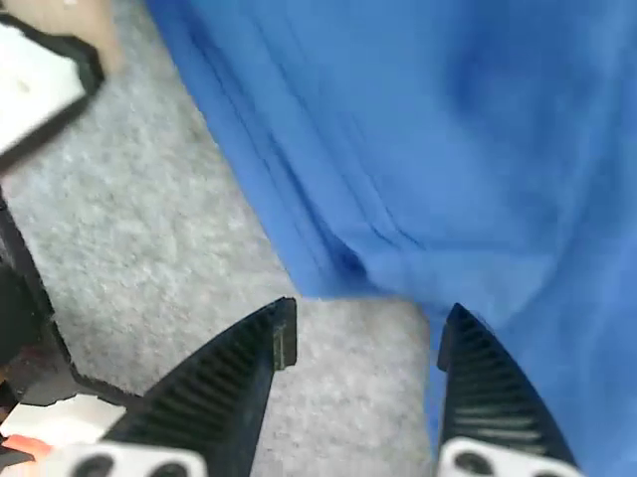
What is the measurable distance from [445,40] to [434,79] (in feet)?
0.033

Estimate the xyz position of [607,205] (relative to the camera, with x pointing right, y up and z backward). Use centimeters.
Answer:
(8.7, 1.1, -14.0)

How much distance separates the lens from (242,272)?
6.59 inches

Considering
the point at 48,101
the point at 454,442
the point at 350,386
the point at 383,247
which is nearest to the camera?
the point at 454,442

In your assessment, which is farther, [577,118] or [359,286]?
[359,286]

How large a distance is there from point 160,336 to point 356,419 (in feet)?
0.317

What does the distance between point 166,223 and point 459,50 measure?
10.9cm

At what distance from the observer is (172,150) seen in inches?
5.60

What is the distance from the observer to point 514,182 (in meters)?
0.139

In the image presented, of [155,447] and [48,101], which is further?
[48,101]

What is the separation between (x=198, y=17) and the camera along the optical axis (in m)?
0.120

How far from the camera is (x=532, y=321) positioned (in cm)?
16.8

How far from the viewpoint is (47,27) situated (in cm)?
12.8

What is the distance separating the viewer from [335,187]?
144 mm

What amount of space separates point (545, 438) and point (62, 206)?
16.0cm

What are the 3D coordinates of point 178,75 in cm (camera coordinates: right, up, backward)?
(-4.3, 4.7, -12.9)

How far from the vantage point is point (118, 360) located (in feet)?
0.662

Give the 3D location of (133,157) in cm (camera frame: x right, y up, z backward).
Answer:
(-6.2, 2.6, -14.5)

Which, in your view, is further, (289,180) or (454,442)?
(289,180)

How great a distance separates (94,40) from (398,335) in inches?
5.63

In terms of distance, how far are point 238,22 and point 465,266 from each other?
10.5 cm

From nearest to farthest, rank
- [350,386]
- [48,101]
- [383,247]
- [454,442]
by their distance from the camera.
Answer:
1. [454,442]
2. [48,101]
3. [383,247]
4. [350,386]

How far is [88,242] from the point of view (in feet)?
0.544
